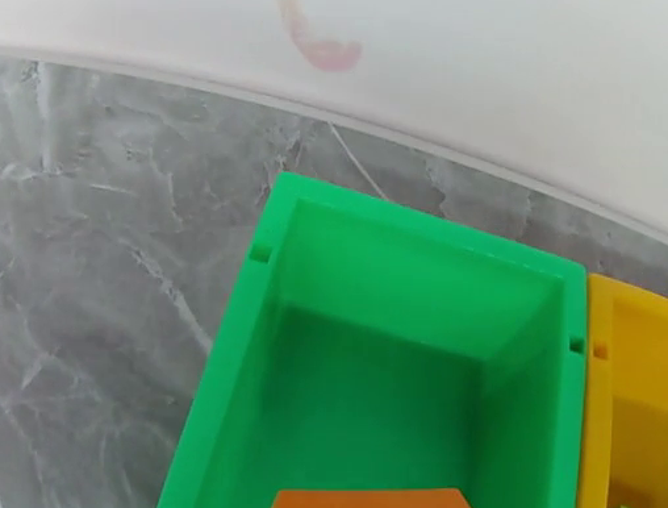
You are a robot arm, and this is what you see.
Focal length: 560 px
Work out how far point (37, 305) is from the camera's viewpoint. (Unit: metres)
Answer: 0.234 metres
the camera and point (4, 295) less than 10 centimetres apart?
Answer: nope
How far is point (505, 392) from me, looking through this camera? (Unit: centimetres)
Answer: 21.2 centimetres
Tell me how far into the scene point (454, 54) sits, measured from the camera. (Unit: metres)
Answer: 0.293 metres
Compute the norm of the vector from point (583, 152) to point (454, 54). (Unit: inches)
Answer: 4.1 inches
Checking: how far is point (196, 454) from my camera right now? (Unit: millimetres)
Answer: 139 millimetres
